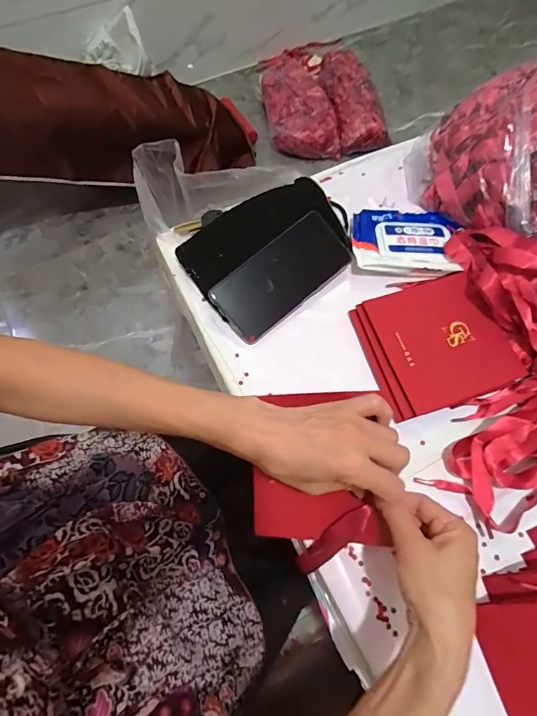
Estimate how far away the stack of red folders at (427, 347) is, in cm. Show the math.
Edges: (374, 378), (499, 326)
Physical span ≈ 15.3 cm
Apparent span = √((499 − 374)² + (378 − 326)²) = 135 px
Focal length ≈ 400 px
Depth = focal length × physical span / apparent span = 400 × 15.3 / 135 = 45.3 cm
